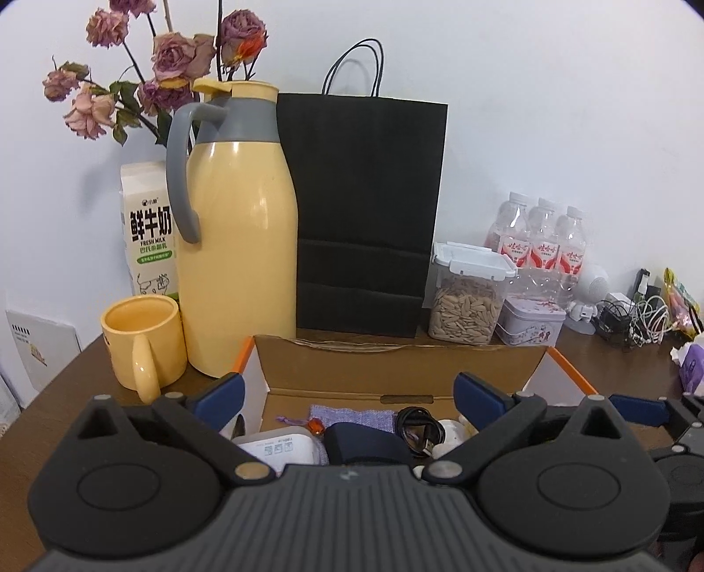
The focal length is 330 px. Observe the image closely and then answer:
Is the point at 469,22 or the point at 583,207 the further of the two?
the point at 583,207

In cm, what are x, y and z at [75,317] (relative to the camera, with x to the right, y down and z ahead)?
(-70.6, 5.9, 62.8)

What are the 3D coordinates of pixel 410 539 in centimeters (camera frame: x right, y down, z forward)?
(0.9, 3.8, 4.0)

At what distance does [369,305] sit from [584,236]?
0.423 m

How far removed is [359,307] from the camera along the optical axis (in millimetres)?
467

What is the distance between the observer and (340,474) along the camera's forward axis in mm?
60

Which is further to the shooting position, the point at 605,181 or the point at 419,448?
the point at 605,181

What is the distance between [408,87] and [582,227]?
1.301ft

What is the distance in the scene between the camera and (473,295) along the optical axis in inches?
17.14

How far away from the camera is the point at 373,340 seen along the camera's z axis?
46.9cm

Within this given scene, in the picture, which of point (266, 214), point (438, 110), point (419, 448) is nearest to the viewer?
point (419, 448)

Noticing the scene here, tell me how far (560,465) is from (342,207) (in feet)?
1.330

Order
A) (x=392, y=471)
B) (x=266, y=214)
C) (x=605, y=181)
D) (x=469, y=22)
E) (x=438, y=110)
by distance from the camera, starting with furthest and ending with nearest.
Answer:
1. (x=605, y=181)
2. (x=469, y=22)
3. (x=438, y=110)
4. (x=266, y=214)
5. (x=392, y=471)

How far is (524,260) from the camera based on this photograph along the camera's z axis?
0.500 meters

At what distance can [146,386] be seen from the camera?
253 millimetres

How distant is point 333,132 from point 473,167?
252mm

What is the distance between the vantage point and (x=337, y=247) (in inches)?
17.41

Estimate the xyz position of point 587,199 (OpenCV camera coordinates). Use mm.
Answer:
(462, -183, 498)

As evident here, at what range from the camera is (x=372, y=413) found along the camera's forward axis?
0.305 m

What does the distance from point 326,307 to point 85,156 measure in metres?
0.615

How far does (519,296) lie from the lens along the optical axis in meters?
0.494

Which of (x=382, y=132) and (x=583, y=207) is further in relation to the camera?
(x=583, y=207)

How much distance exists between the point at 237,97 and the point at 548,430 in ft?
1.101
